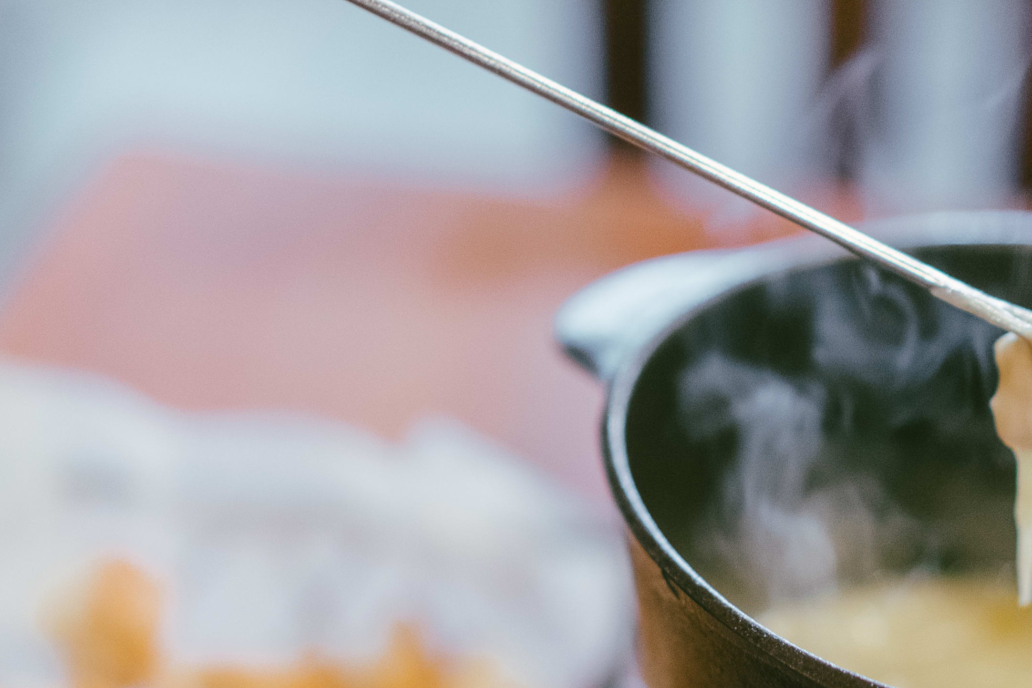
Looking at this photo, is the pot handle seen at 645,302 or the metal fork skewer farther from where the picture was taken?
The pot handle, it's more distant.
